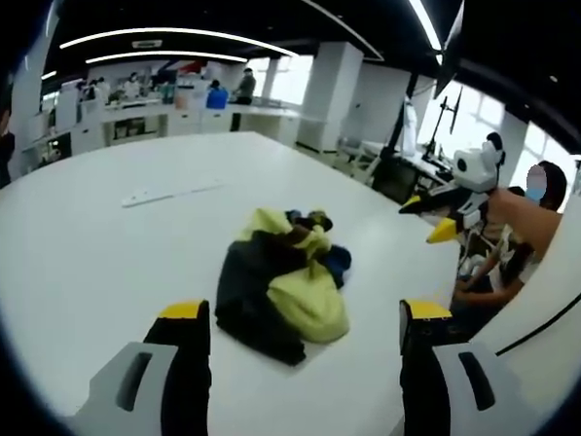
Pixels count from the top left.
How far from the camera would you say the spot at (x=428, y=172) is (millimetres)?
621 mm.

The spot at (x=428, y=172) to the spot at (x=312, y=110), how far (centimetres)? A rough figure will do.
400 cm

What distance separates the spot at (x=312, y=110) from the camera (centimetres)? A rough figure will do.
Maybe 400 cm.

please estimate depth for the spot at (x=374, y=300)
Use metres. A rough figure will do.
The camera is 0.29 m from the spot at (x=374, y=300).

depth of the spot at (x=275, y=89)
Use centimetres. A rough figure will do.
That's 485 cm.

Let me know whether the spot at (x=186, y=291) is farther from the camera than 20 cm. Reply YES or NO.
YES.

